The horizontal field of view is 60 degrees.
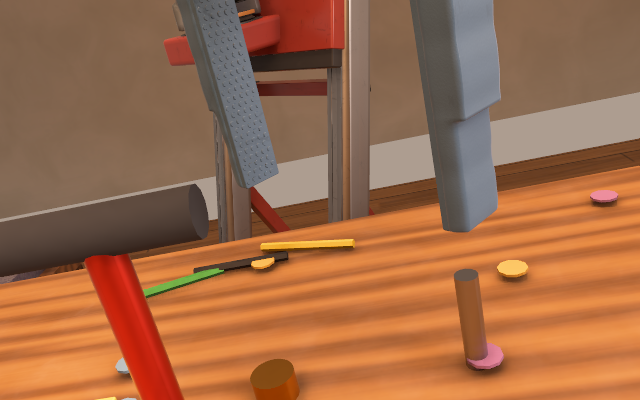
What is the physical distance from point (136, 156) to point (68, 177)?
51.6 cm

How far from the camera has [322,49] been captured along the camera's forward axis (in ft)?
3.061

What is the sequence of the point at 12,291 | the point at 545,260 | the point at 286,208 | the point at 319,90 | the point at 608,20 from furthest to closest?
the point at 608,20, the point at 286,208, the point at 319,90, the point at 12,291, the point at 545,260

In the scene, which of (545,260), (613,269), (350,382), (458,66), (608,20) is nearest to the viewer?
(458,66)

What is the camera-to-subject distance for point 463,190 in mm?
200

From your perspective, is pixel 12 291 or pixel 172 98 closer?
pixel 12 291

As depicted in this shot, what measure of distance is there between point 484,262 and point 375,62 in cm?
302.0

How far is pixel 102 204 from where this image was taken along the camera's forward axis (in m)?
0.251

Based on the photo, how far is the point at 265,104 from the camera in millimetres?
3619

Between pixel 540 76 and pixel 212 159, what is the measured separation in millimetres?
2197

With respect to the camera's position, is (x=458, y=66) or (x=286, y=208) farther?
(x=286, y=208)

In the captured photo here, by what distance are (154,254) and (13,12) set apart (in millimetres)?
1908

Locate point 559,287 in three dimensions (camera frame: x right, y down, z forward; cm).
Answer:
(24.3, 8.9, 56.3)

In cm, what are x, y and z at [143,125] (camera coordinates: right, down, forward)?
(-117.2, -49.5, 369.0)

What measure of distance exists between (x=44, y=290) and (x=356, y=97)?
0.585 m

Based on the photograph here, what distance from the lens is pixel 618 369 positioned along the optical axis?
1.462 ft

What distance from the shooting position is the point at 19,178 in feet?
12.637

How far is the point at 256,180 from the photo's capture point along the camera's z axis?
310mm

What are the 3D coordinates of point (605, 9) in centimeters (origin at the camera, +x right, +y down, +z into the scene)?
(172.4, -115.0, 335.6)

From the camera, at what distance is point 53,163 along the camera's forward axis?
3805mm

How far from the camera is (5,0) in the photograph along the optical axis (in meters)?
3.416

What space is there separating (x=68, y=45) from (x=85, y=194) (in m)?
1.011

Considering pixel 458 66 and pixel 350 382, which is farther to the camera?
pixel 350 382
